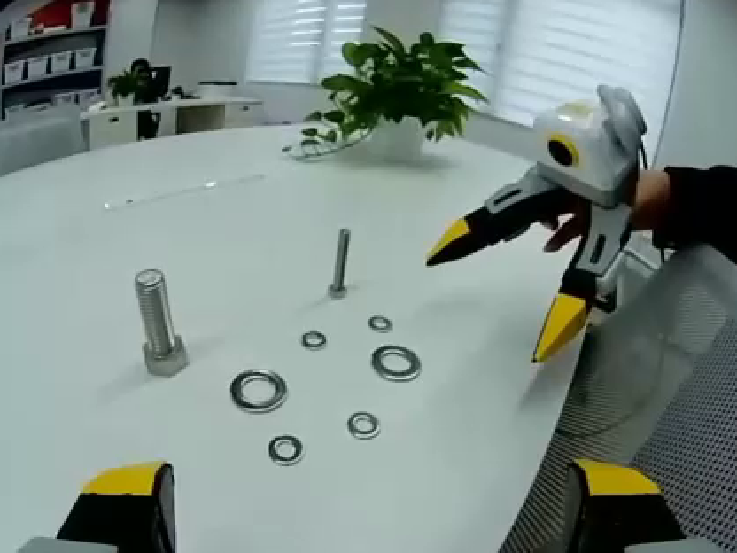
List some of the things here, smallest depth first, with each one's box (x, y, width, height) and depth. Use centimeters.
large silver bolt: [135, 269, 53, 107], 21.3 cm
metal washer: [347, 411, 34, 29], 21.4 cm
large silver bolt: [328, 229, 23, 71], 32.9 cm
green potted plant: [298, 27, 187, 131], 78.3 cm

